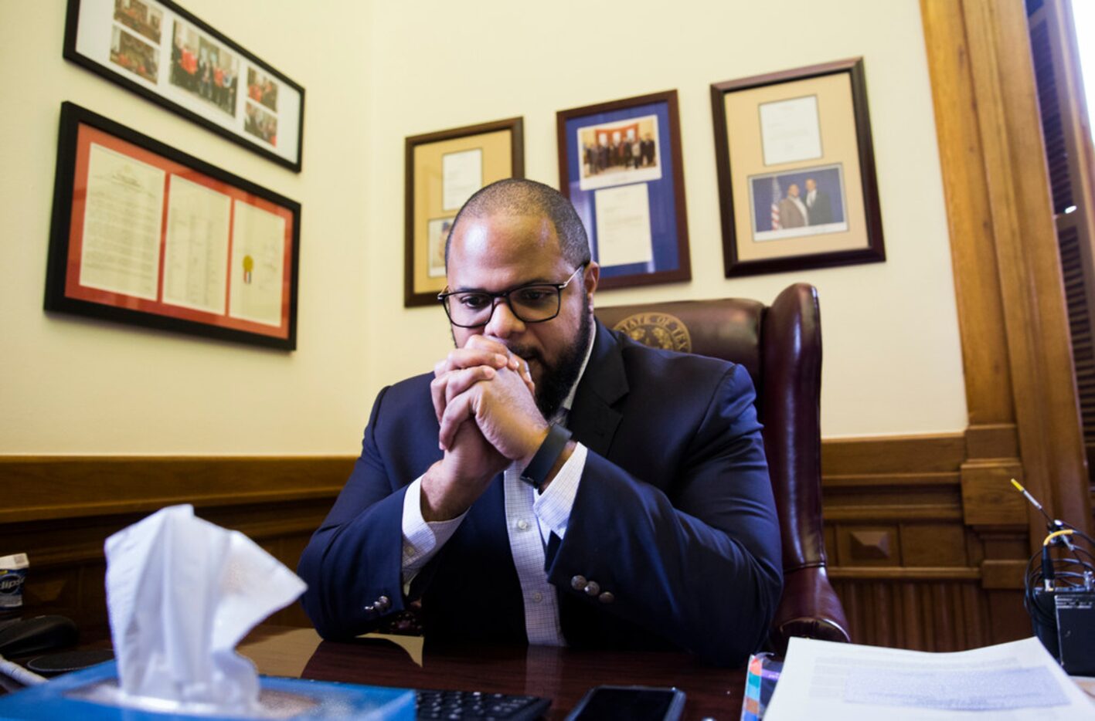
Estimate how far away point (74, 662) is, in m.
0.883
